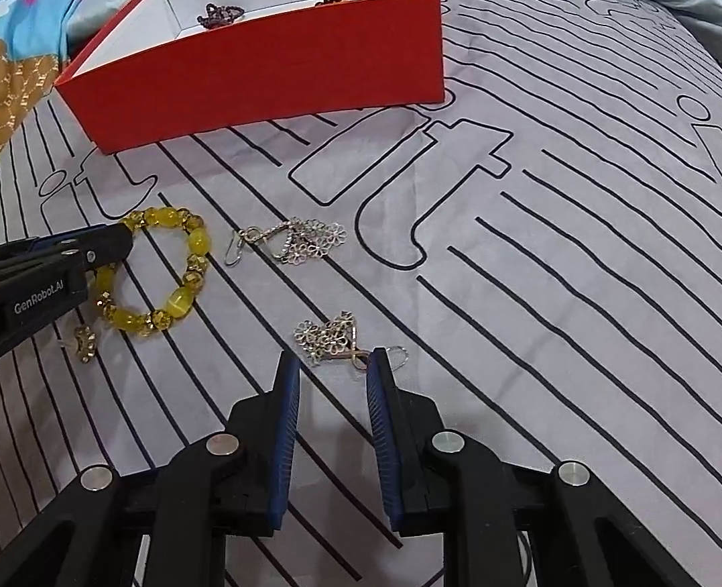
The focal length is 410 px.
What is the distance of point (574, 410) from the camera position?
0.130 m

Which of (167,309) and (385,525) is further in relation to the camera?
(167,309)

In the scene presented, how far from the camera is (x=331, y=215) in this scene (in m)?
0.183

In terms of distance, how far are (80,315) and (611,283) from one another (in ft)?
0.815

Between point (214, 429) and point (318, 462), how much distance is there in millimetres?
43

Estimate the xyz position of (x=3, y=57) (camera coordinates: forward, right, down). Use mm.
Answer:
(312, -452, -293)

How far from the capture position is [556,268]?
155mm

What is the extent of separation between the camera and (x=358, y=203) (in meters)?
0.184

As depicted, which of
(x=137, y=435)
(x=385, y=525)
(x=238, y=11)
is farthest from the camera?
(x=238, y=11)

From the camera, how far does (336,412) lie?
0.475 ft

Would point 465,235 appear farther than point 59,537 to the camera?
Yes

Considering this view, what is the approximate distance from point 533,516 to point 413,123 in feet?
0.613

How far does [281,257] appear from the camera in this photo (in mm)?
177

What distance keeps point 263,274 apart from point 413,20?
0.448 feet

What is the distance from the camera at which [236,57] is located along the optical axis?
7.00 inches

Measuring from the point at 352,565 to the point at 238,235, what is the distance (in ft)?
0.484

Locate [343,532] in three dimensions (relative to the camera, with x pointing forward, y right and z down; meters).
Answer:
(0.125, -0.005, 0.082)

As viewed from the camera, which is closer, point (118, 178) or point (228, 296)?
point (228, 296)

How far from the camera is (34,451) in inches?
5.79

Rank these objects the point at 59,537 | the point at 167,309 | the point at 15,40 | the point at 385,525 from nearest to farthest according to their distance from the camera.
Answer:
1. the point at 59,537
2. the point at 385,525
3. the point at 167,309
4. the point at 15,40

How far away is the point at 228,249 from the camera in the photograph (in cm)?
18.3

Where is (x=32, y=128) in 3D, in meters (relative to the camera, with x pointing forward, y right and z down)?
(0.283, -0.314, -0.154)

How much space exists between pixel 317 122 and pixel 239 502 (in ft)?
0.640
